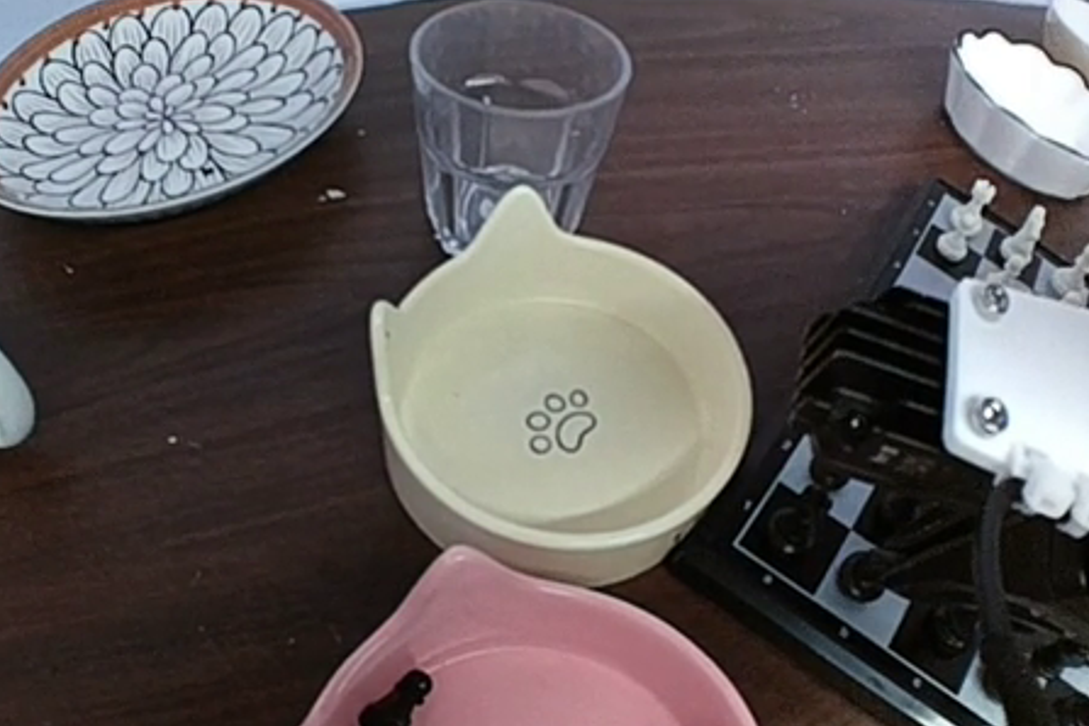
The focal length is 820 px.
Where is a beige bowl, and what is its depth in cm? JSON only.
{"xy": [568, 395], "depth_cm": 30.0}
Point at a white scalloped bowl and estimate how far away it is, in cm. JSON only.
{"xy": [1056, 115], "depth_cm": 47.3}
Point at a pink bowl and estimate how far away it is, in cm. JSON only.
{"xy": [568, 688], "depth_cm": 23.8}
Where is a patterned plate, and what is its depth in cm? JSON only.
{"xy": [166, 96], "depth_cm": 38.9}
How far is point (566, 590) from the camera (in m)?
0.226
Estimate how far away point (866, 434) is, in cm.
14.0
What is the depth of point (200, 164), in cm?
35.9
